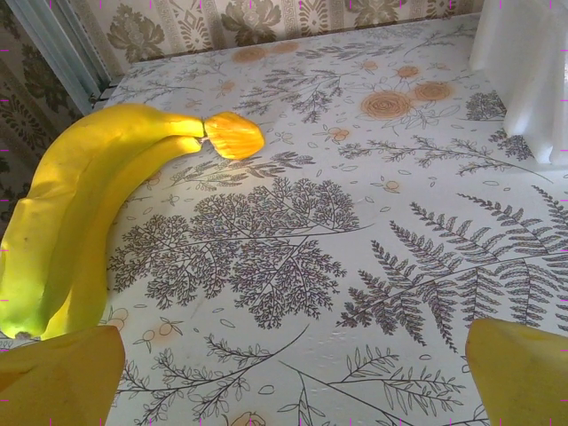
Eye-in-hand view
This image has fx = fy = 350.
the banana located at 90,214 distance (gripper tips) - 6.1 in
